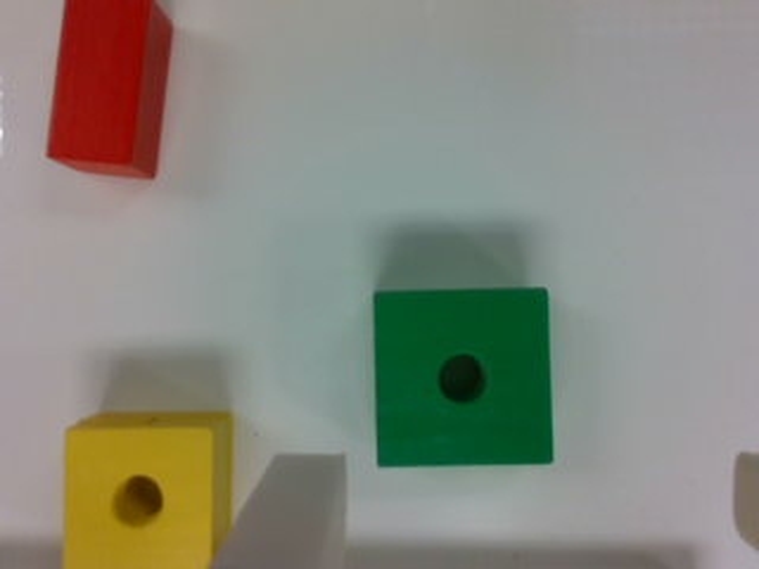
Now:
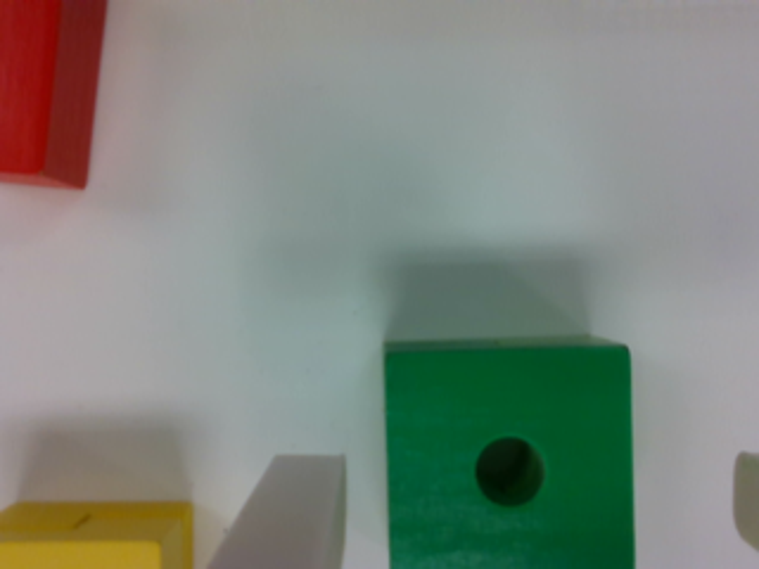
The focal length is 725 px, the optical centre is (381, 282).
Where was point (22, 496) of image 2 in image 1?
[104, 408]
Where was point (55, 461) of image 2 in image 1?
[129, 381]
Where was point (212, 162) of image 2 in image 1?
[247, 159]
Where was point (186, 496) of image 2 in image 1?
[227, 408]
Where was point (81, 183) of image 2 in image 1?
[152, 174]
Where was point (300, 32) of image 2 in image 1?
[312, 63]
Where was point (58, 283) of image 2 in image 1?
[132, 248]
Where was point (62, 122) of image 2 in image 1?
[142, 129]
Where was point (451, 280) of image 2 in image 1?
[424, 247]
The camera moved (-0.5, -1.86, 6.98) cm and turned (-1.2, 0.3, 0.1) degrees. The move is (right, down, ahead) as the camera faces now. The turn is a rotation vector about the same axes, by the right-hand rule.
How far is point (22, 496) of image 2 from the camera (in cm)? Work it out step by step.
In image 1: (104, 408)
Lens distortion: small
Corrected for the turn = (104, 408) rotated by (1.2, -0.3, -0.1) degrees = (101, 393)
Shift in y = 393 - 496 = -103 px
Pixels from centre = 393 - 282 = 111 px
Depth = (focal length * move down - pixels from centre * move ahead) / shift = (725 * (-1.86) - 111 * 6.98) / (-103) = (-1348.5 - 774.78) / (-103) = -2123.28 / (-103) = 20.6 cm
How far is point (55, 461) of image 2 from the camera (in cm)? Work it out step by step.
In image 1: (129, 381)
Lens distortion: small
Corrected for the turn = (129, 381) rotated by (1.2, -0.3, -0.1) degrees = (126, 366)
Shift in y = 366 - 461 = -95 px
Pixels from centre = 366 - 282 = 84 px
Depth = (focal length * move down - pixels from centre * move ahead) / shift = (725 * (-1.86) - 84 * 6.98) / (-95) = (-1348.5 - 586.32) / (-95) = -1934.82 / (-95) = 20.4 cm
